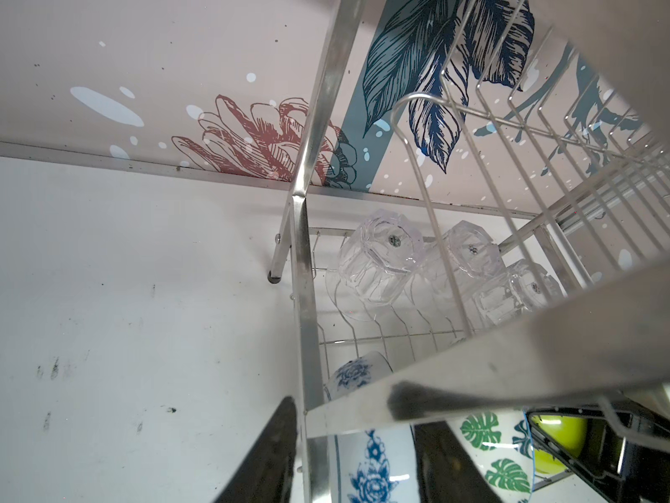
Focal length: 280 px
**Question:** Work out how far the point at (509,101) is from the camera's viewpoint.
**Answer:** I'd estimate 40.8 cm.

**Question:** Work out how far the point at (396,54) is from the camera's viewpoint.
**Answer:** I'd estimate 34.3 cm.

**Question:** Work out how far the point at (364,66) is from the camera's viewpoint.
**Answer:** I'd estimate 34.9 cm.

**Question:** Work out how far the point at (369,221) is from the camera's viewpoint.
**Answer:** I'd estimate 26.3 cm.

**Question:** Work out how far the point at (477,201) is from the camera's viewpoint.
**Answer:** I'd estimate 59.5 cm.

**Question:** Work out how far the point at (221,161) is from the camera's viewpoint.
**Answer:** I'd estimate 42.2 cm.

